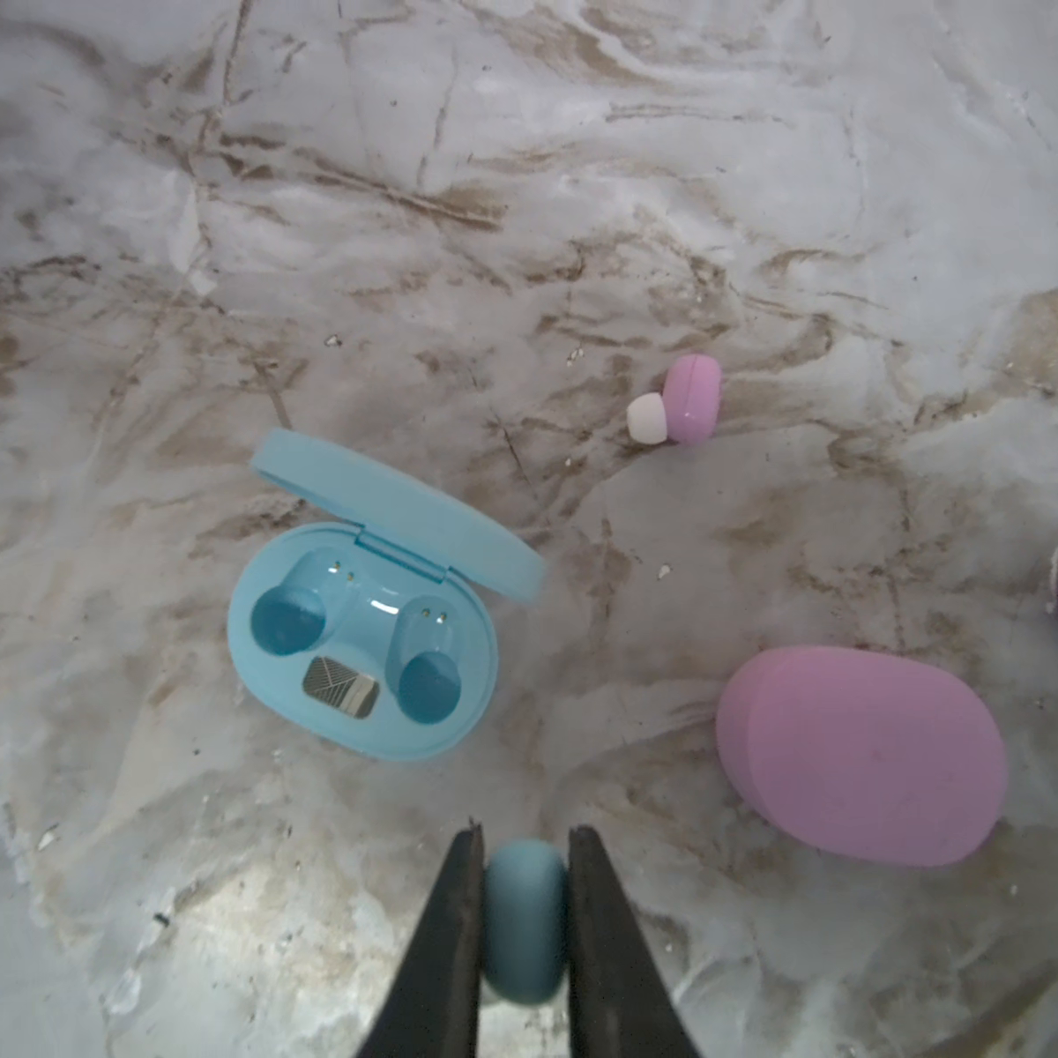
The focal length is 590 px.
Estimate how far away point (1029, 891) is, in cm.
15.0
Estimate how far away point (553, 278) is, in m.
0.16
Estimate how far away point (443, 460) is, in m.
0.15
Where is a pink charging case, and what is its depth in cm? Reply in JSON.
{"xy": [860, 747], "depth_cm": 12.6}
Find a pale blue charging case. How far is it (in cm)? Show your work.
Location: (360, 626)
Edge pixels: (255, 555), (497, 666)
Size in the image = sqrt((497 - 255)**2 + (666 - 555)**2) = 266 px
True size ~ 5.7 cm
Depth = focal length * true size / size in the image = 590 * 5.7 / 266 = 12.6 cm
